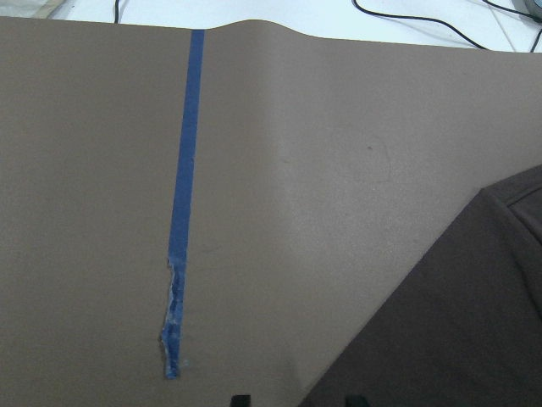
Q1. In three-dimensional space, how far apart are point (434, 18) and point (151, 244)? Reply in plain English.
A1. Straight line: 53.6 cm.

Q2. distance from camera to point (151, 244)? Reply in plain English.
A2. Its depth is about 21.4 cm.

Q3. Point (539, 40) is it farther from camera than point (229, 315)? Answer yes or no.
A3. yes

Q4. From this vantage point, how far off is point (454, 119)? Reply in plain English.
A4. Maybe 29.2 cm.

Q5. Tell me the distance between the camera and point (434, 18). Reply in plain English.
A5. That's 55.7 cm.

Q6. Find which of point (373, 170) and point (302, 13) lies farther from the camera. Reply in plain English.
A6. Point (302, 13) is farther.

